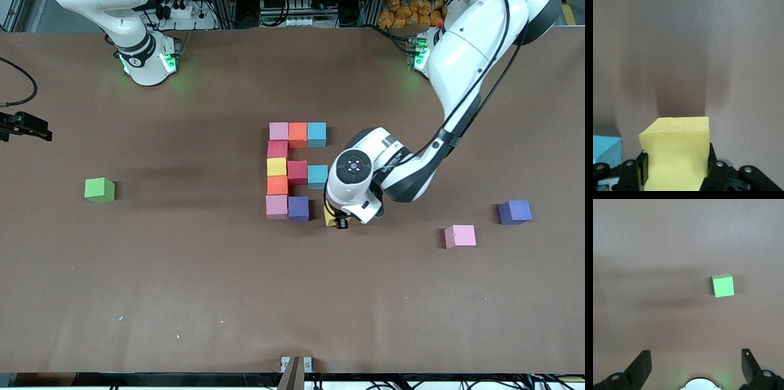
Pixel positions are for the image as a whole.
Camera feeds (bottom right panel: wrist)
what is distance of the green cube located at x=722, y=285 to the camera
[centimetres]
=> 47.8 centimetres
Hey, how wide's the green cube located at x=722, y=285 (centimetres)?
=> 6.2 centimetres
